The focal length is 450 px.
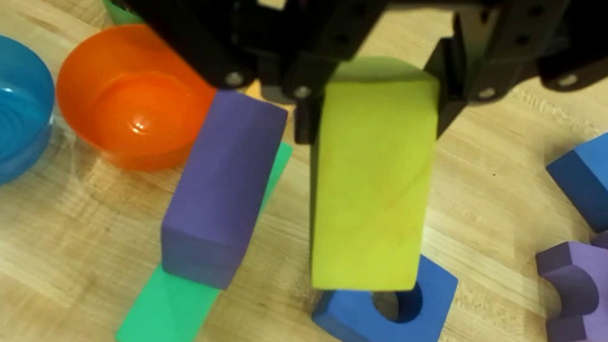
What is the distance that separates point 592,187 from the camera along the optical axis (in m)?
0.41

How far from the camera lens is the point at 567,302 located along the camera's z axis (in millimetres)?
383

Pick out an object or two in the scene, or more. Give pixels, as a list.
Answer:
- yellow block [374, 194]
- purple block [220, 194]

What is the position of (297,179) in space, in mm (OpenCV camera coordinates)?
(-6, 7, 377)

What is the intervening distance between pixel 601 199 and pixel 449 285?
180 millimetres

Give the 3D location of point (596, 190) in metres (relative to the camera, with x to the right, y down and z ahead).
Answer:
(0.253, 0.017, 0.411)

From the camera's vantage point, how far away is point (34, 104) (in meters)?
0.34

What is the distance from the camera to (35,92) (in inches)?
13.39

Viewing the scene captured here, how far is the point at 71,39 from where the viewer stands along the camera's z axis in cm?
39.4

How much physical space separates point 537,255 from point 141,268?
327 mm

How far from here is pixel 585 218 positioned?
0.43 meters

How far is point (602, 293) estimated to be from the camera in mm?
353

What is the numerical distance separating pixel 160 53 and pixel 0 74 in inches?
4.98

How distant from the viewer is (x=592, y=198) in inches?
16.44

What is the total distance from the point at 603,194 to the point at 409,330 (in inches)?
8.95
